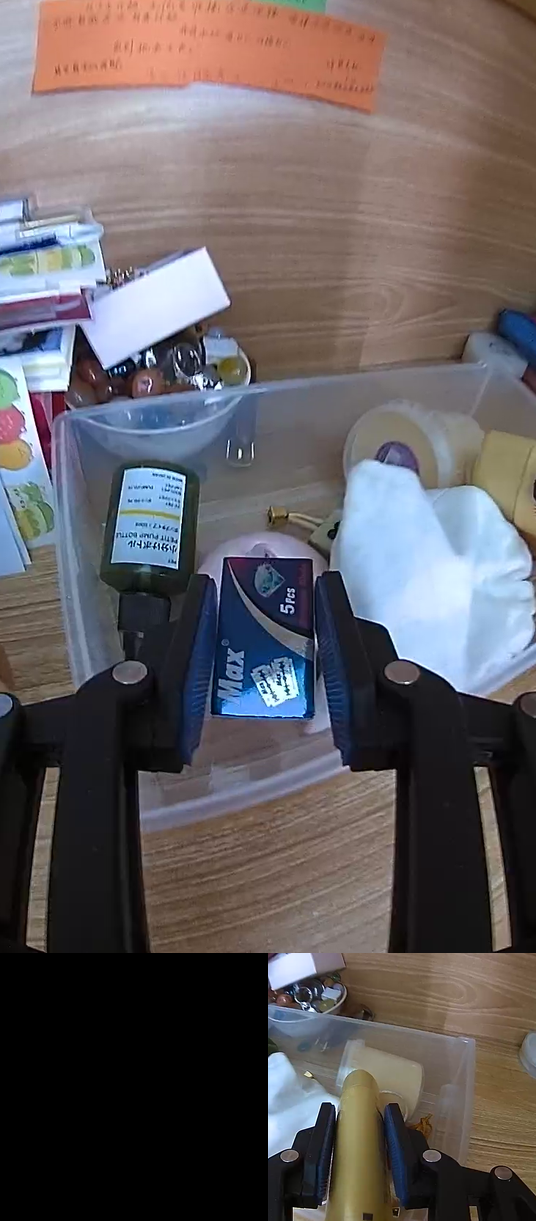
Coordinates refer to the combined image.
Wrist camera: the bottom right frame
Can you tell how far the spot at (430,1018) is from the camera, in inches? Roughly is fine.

Somewhere near 12 inches.

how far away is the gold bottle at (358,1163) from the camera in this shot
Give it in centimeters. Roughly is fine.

It's roughly 9 centimeters from the lens.

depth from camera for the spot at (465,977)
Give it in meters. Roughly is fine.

I'd estimate 0.26 meters.

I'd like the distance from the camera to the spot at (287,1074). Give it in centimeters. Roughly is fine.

Maybe 15 centimeters.

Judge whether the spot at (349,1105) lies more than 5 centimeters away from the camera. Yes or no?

yes

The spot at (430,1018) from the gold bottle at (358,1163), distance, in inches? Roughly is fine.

Looks like 10 inches.

